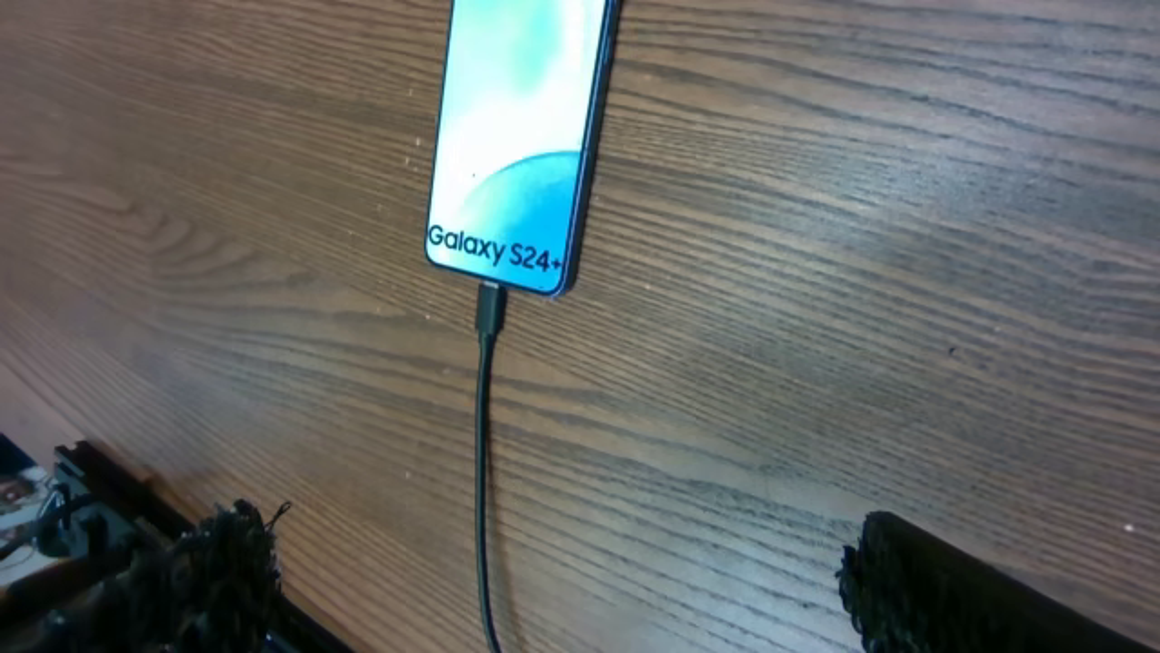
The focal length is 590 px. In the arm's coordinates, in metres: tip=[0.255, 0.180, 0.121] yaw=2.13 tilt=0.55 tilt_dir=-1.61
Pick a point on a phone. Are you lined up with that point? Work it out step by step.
Phone: pixel (530, 46)
Spot straight below the gripper: (744, 379)
Gap right in the picture ~ -0.085 m
Gap up in the picture ~ 0.125 m
Picture right, in the arm's axes = (cos(yaw), sin(yaw)) = (cos(2.13), sin(2.13)) = (-0.531, 0.848)
Picture up, in the arm's axes = (-sin(yaw), cos(yaw)) = (-0.848, -0.531)
Move = gap right * picture right + gap up * picture up = -0.085 * (-0.531, 0.848) + 0.125 * (-0.848, -0.531) = (-0.061, -0.138) m
Goal = tip + move = (0.255, 0.180) + (-0.061, -0.138) = (0.194, 0.042) m
Distance to move = sqrt((-0.061)**2 + (-0.138)**2) = 0.151 m
Lined up (within 0.02 m)? 0.151 >= 0.02, so no
